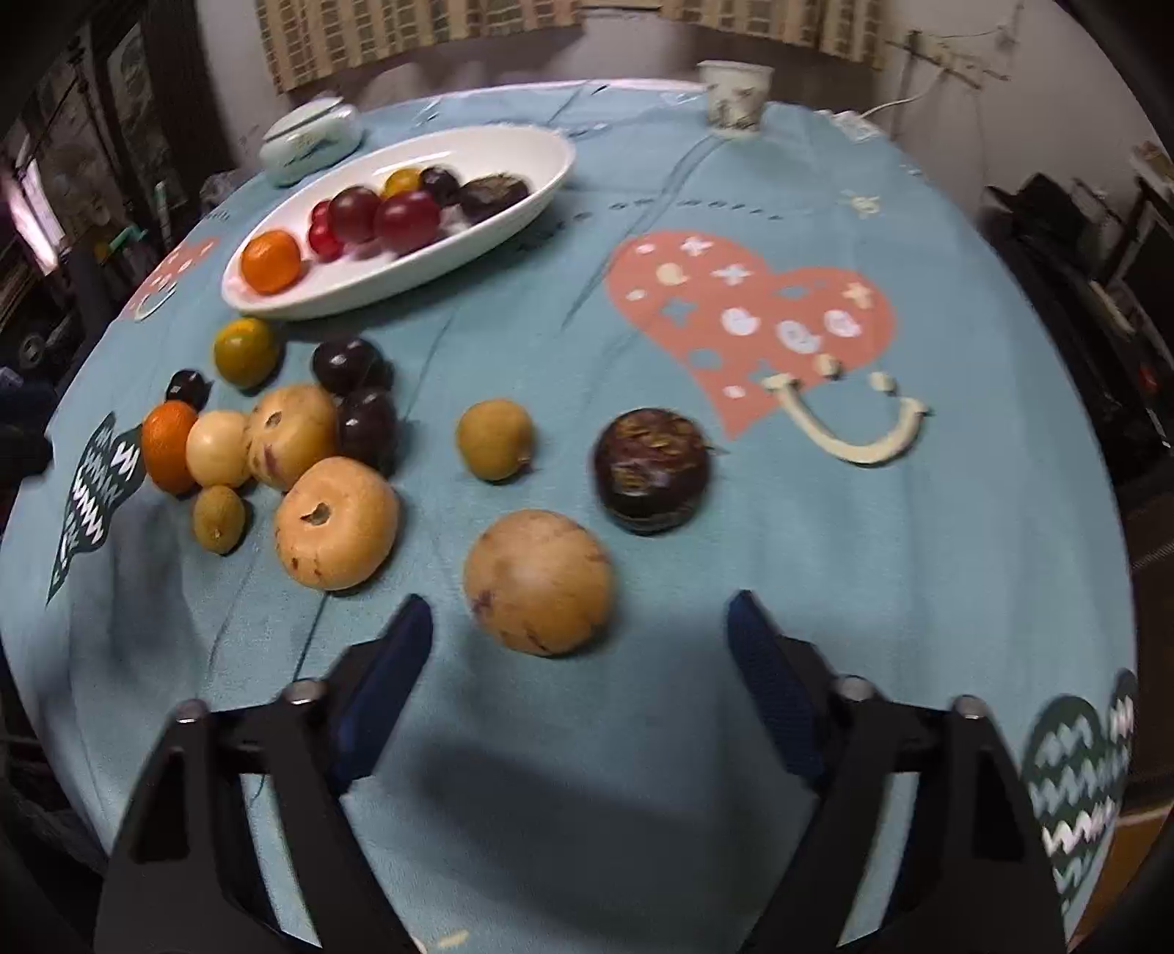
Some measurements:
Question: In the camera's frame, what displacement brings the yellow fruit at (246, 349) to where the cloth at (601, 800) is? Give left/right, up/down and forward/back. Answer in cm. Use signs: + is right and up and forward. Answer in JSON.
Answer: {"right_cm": 18, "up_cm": -16, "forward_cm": -7}

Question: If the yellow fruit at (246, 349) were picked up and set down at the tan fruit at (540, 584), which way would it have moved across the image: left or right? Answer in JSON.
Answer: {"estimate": "right"}

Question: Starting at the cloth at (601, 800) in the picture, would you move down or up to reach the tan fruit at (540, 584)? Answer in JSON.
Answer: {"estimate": "up"}

